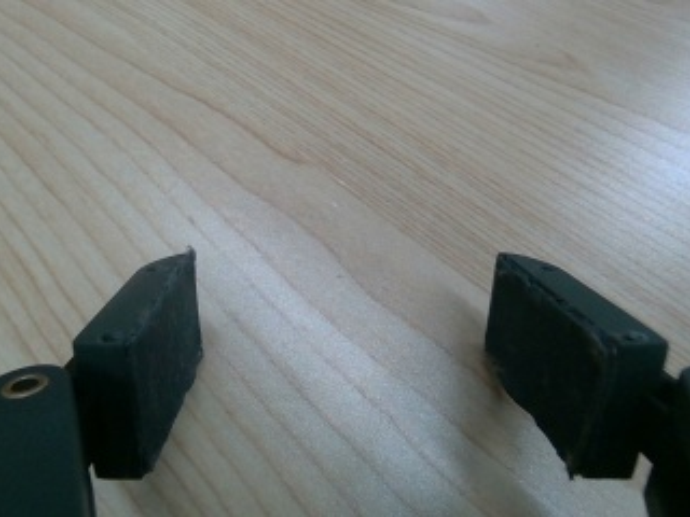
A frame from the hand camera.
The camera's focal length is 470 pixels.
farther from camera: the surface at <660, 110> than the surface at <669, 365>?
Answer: Yes
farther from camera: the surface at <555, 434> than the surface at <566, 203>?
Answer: No
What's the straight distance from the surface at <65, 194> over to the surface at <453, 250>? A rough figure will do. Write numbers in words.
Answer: One hundred five millimetres
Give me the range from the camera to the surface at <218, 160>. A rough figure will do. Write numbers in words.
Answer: One hundred thirty-two millimetres
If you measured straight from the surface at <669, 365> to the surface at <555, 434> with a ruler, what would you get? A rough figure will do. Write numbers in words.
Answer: Fifty-five millimetres
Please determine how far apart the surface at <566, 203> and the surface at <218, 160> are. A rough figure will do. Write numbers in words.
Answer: Ninety-seven millimetres
